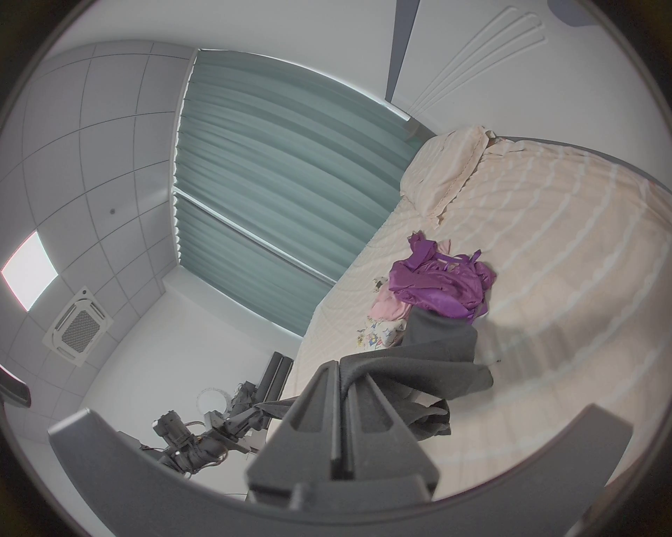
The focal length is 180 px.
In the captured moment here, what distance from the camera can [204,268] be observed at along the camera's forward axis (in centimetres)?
267.2

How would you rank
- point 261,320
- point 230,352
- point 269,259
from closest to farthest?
point 269,259 < point 230,352 < point 261,320

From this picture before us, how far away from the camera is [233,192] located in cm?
176.5

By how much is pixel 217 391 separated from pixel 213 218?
2539mm

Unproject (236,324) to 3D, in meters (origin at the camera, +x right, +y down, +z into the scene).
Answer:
(-1.688, 0.943, 2.777)

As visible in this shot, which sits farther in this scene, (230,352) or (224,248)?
(230,352)

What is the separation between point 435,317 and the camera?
1.147 feet

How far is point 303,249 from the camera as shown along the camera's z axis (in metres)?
2.04

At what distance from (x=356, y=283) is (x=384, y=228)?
42.6 centimetres

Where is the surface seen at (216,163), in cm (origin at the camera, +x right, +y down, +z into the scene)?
(-130.4, -114.8, 158.9)

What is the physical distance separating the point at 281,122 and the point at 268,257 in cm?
151.1

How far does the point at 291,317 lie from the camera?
2902 millimetres

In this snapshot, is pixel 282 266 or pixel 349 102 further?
pixel 282 266

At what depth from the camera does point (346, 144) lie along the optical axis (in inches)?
52.55

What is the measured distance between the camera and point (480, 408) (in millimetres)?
195

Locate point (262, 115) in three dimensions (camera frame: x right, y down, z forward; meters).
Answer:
(-0.652, -1.377, 1.252)

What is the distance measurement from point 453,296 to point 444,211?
398mm

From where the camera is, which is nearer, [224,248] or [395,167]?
[395,167]

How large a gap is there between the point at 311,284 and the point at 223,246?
4.460 ft

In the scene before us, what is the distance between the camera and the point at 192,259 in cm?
262.1

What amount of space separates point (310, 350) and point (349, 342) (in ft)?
2.13

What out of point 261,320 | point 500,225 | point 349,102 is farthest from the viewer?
point 261,320

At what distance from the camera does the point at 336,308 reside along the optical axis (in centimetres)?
130.2
